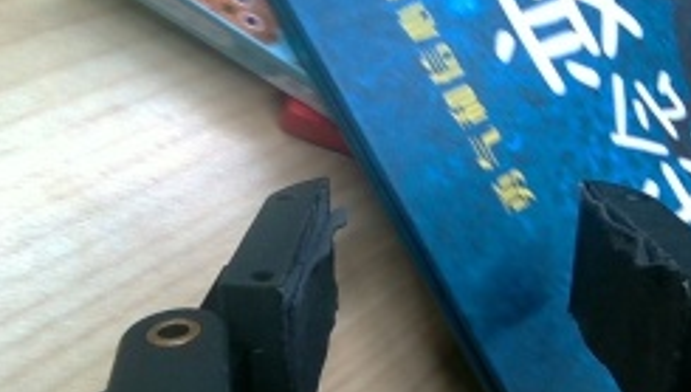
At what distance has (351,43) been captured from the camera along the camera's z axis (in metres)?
0.10

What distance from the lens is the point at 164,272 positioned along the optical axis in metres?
0.12

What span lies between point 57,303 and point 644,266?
9.8 centimetres

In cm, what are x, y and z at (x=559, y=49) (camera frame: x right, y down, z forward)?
(4.5, -3.0, 12.5)

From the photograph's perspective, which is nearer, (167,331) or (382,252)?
(167,331)

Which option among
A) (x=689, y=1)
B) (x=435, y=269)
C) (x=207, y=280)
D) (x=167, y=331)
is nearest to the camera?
(x=167, y=331)

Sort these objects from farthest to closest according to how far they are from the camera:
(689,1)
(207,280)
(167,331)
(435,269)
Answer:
(689,1)
(207,280)
(435,269)
(167,331)

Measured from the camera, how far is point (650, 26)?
0.14m

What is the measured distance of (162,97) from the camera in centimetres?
13.0

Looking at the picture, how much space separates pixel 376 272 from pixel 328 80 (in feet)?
0.15

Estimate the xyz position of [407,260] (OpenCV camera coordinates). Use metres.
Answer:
(0.014, 0.014, 0.135)

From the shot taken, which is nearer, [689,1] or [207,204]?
[207,204]

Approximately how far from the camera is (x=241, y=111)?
0.13 m

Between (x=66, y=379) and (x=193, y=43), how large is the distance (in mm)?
71

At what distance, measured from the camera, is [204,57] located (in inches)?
5.31

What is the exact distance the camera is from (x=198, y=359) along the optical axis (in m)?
0.07

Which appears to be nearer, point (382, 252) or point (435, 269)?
point (435, 269)

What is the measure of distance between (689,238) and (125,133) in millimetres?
102

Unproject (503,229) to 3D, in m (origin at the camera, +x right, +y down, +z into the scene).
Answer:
(0.027, 0.006, 0.104)

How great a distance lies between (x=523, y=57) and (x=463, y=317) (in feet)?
0.18

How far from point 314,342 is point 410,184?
32mm

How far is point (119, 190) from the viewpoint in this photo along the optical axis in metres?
0.12

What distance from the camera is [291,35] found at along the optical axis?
11.8cm
